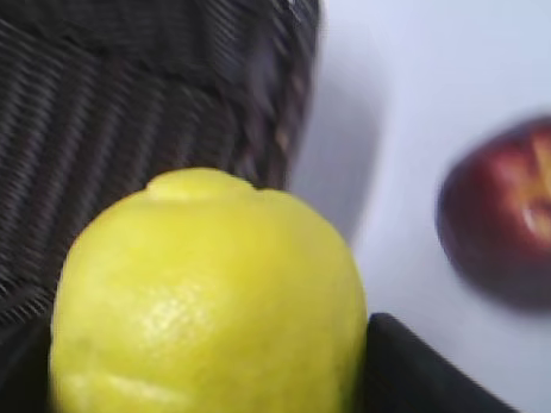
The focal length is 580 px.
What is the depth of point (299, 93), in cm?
18.1
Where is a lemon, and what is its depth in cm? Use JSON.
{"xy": [210, 368], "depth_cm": 8.6}
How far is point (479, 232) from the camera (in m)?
0.206
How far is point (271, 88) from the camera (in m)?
0.188
